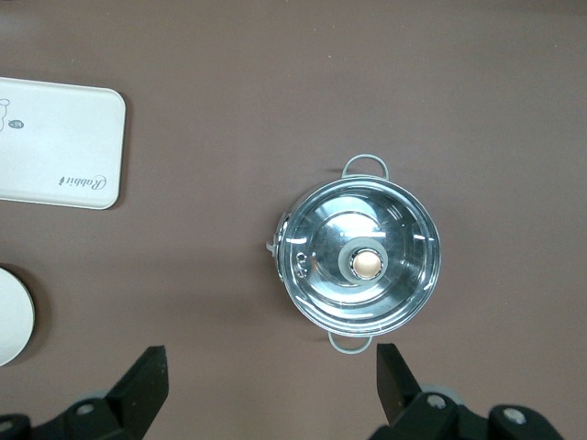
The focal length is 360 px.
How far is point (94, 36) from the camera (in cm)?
64.3
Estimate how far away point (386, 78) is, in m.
0.64
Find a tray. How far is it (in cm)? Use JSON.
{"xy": [55, 148], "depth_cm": 65.2}
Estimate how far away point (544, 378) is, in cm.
67.3
